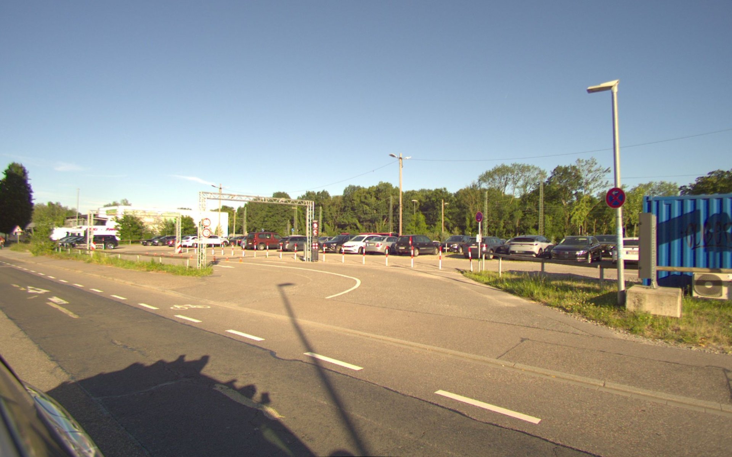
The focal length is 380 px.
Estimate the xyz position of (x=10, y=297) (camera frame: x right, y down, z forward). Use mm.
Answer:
(-9278, 1804, 10073)

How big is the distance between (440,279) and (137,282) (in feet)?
37.5

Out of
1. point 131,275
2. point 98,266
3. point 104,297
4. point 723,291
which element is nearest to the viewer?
point 723,291

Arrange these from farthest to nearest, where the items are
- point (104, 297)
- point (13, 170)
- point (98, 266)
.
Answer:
point (13, 170)
point (98, 266)
point (104, 297)

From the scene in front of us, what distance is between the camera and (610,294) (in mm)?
8454

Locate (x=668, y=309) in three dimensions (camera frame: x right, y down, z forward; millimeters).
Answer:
(5452, 1414, 6732)

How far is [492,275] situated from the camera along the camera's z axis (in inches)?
570

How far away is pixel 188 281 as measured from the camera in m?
14.3

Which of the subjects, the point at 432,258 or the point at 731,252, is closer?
the point at 731,252

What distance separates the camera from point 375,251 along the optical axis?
92.4 ft

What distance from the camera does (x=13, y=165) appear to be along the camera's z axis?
7014 cm

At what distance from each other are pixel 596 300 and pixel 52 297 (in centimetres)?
1339

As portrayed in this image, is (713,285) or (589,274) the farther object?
(589,274)

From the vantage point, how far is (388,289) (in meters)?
11.7

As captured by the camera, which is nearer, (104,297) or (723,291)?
(723,291)

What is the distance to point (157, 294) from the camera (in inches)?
467

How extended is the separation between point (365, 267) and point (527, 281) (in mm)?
9188

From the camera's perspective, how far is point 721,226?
8.27m

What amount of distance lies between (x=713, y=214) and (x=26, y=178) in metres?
94.6

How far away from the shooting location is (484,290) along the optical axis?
1136 cm

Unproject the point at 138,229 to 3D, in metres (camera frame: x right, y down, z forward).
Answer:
(-37.40, 0.38, 64.08)

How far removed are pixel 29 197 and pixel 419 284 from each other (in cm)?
8714

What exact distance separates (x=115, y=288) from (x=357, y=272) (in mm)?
9183
